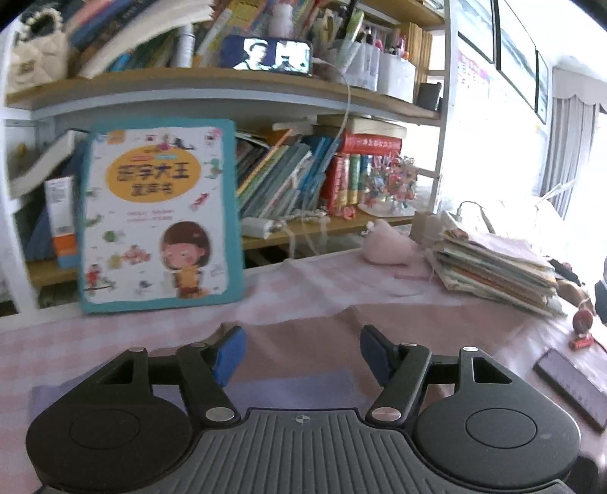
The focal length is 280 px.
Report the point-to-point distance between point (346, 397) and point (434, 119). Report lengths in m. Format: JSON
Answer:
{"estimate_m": 0.70}
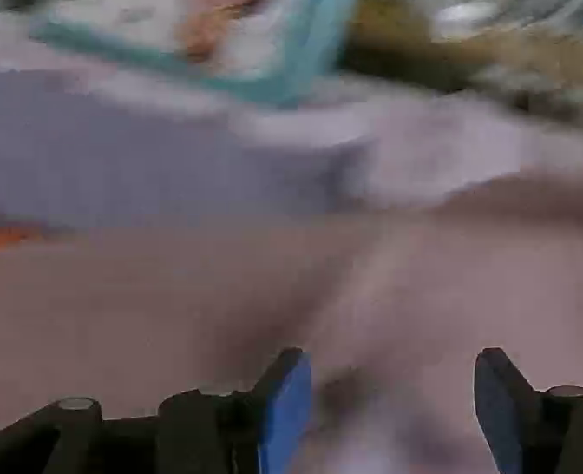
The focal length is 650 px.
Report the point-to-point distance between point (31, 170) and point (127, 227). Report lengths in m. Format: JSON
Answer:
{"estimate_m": 0.07}
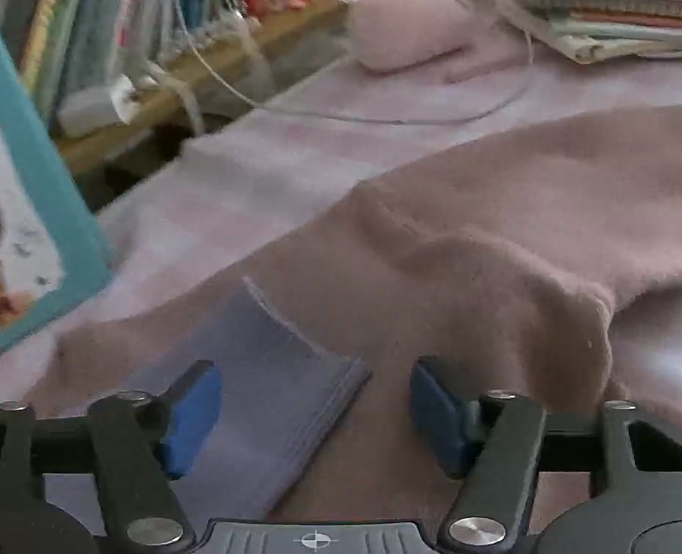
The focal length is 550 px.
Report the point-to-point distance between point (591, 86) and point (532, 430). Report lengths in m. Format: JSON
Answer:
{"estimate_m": 0.32}
